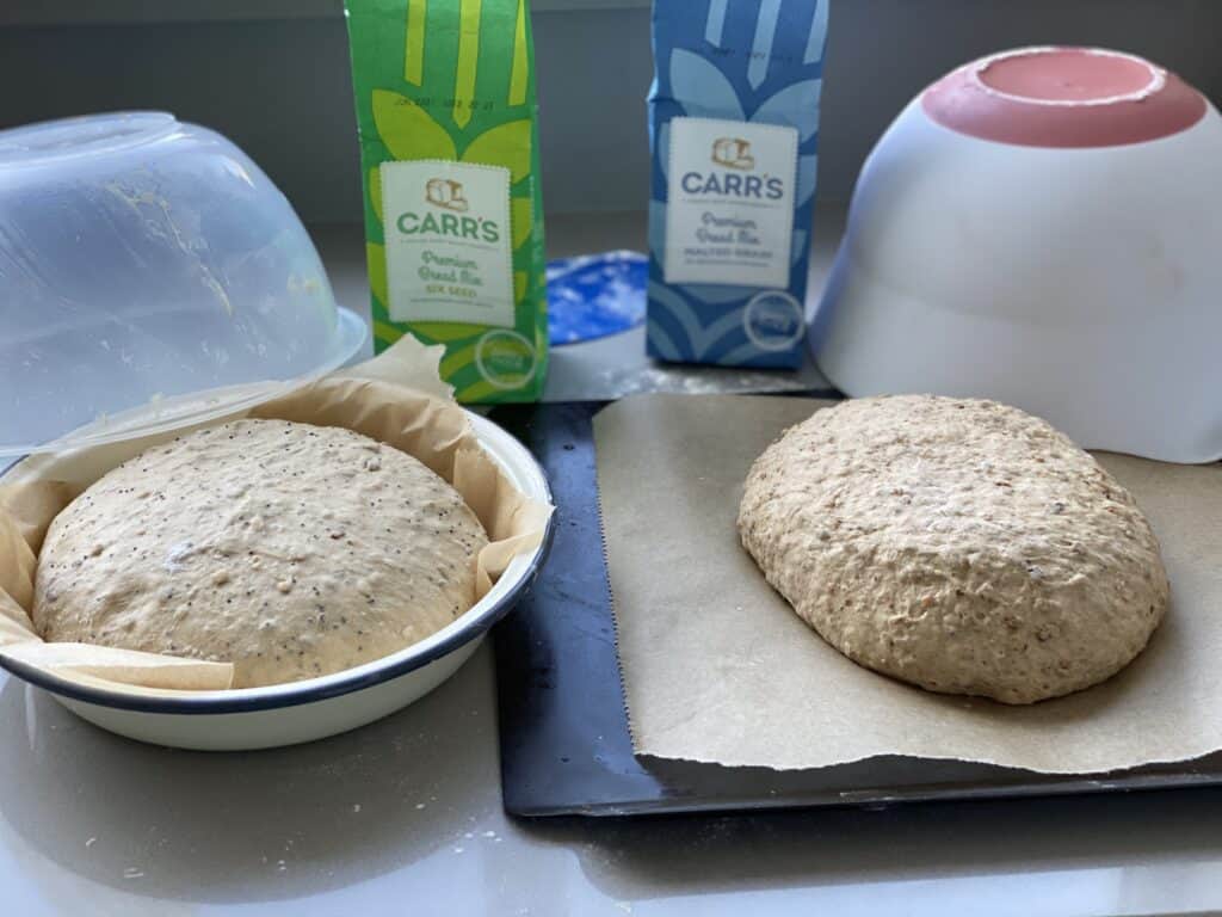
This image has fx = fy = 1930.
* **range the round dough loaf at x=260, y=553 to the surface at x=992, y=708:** 326 millimeters
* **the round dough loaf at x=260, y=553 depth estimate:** 835 millimeters
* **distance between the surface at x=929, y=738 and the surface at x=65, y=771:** 369 millimeters
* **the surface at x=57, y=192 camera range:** 901 millimeters
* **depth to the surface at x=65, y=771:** 825 millimeters
